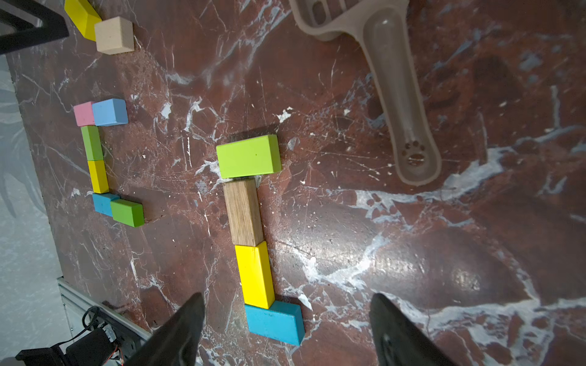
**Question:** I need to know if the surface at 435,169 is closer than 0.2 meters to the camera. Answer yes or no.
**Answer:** yes

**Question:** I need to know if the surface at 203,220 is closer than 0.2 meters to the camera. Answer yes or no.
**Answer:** no

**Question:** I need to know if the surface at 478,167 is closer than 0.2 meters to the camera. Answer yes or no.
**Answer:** yes

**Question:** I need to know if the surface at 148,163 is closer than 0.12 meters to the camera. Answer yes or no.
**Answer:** no

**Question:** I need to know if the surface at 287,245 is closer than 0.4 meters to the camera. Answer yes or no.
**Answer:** yes

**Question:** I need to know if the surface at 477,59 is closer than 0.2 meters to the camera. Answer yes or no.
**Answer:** yes

